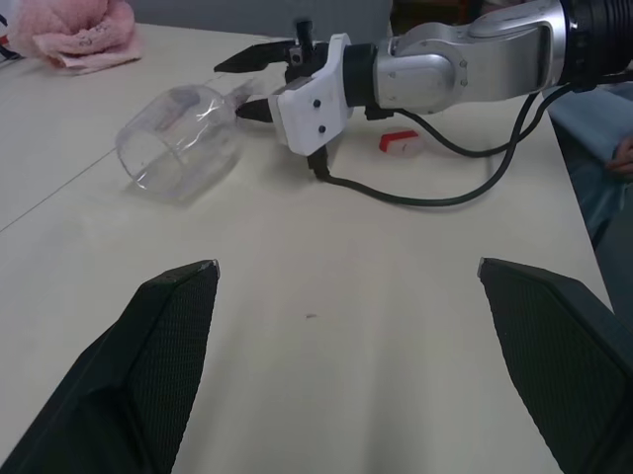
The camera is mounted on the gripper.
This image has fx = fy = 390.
What's the depth of the small red-and-white tag near (400, 141) in this frame?
34.8 cm

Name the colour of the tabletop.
White.

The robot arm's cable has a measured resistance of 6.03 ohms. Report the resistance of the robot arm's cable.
The cable's resistance is 6.03 ohms.

Of the two, the spot at (390, 231) and the spot at (176, 432), which one is farther back?
The spot at (390, 231)

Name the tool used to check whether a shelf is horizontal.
A spirit level.

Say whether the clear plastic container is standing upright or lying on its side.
Lying on its side.

Give me the depth of the spot at (410, 142).
35.2 cm

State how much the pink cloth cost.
Can't tell from the photo.

